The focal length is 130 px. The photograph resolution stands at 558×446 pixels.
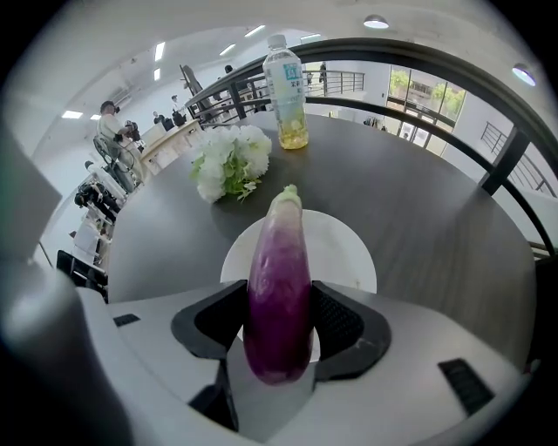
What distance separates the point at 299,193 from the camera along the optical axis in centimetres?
20.3

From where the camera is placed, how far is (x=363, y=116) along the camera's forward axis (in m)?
4.843

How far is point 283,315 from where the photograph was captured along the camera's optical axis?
0.069 m

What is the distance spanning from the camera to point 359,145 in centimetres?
25.4

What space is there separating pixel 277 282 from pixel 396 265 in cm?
14.2

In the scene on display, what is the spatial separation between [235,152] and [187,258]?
0.185 m

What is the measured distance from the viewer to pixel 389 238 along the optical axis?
13.5 cm

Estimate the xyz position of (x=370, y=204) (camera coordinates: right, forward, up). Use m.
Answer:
(0.131, 0.167, 0.022)

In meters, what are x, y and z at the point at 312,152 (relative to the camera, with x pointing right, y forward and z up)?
(0.073, 0.263, 0.146)

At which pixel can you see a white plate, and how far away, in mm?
(344,247), 134 mm

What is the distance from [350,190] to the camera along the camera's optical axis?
0.616 ft

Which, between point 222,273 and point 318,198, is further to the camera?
point 318,198

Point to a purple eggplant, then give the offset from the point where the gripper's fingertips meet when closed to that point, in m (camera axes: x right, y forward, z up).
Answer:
[280, 293], offset (0.008, -0.036, 0.010)

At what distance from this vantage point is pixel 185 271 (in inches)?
6.46

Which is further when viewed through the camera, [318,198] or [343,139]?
[343,139]

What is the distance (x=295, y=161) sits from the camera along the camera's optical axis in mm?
253

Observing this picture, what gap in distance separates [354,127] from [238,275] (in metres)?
0.460

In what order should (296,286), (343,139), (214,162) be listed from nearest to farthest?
(296,286) → (214,162) → (343,139)
